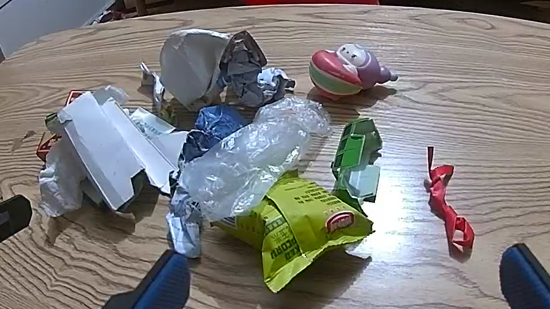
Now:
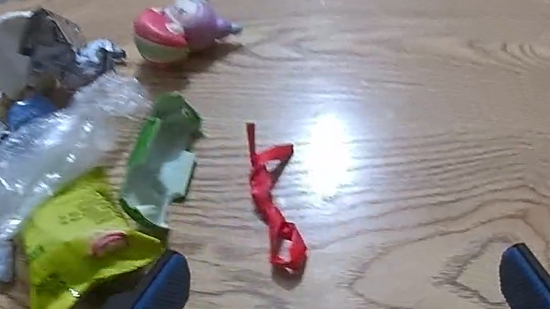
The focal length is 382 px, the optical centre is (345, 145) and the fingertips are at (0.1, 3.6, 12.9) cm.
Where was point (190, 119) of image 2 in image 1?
[375, 140]
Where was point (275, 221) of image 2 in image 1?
[451, 216]
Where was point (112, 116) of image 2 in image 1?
[309, 130]
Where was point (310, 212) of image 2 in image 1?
[470, 211]
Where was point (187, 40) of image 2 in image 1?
[361, 79]
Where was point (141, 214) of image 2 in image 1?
[356, 203]
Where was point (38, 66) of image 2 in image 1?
[228, 80]
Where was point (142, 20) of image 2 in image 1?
[321, 57]
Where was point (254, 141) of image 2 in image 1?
[431, 160]
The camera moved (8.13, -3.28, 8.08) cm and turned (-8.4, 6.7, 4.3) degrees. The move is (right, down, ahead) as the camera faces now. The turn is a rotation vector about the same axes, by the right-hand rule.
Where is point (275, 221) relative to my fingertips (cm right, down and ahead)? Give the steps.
In image 1: (451, 216)
Lens distortion: small
Without the rotation = (451, 216) rotated by (8.4, -6.7, -4.3) degrees = (406, 152)
Disparity in x = 406 - 275 = 131 px
Pixels from centre = 406 - 345 = 61 px
Depth = (focal length * move right - pixels from centre * move ahead) / disparity = (382 * 8.13 - 61 * 8.08) / 131 = (3105.66 - 492.88) / 131 = 2612.78 / 131 = 19.9 cm
Right of the camera = (x - centre x) * depth / focal length = (275 - 345) * 19.9 / 382 = -3.6 cm
Down from the camera = (y - centre y) * depth / focal length = (221 - 145) * 19.9 / 382 = 4.0 cm
Offset = (right, down, depth) - fingertips = (-3.6, 4.0, 19.9) - (0.1, 3.6, 12.9) = (-3.7, 0.4, 7.0) cm
Is that point where the fingertips would close? no
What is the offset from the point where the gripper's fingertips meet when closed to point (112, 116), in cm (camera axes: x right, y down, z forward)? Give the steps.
In image 1: (309, 130)
Lens distortion: too large to triangulate
Estimated depth ≈ 22.3 cm
Right of the camera ≈ -15.8 cm
Down from the camera ≈ -2.0 cm
Offset = (right, down, depth) - fingertips = (-15.8, -2.0, 22.3) - (0.1, 3.6, 12.9) = (-15.9, -5.6, 9.4) cm
Is that point where the fingertips would close? no
